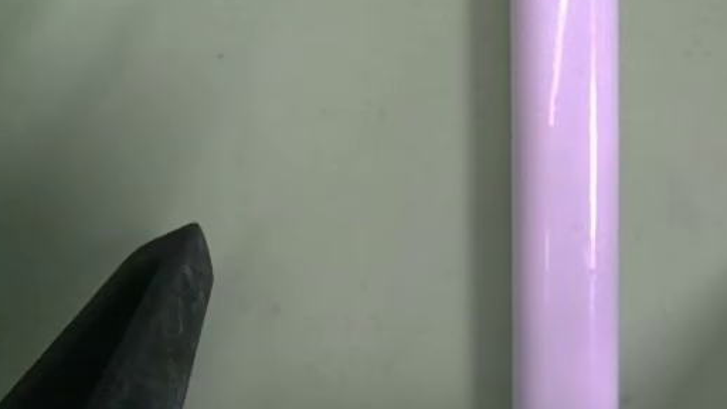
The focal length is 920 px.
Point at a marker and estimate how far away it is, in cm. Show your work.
Location: (566, 242)
Endpoints: (512, 232), (618, 232)
Apparent size = 618 - 512 = 106 px
Physical size: about 1.6 cm
Depth = focal length * physical size / apparent size = 920 * 1.6 / 106 = 13.9 cm
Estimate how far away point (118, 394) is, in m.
0.090
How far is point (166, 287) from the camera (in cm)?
10.7
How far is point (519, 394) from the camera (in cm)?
13.6
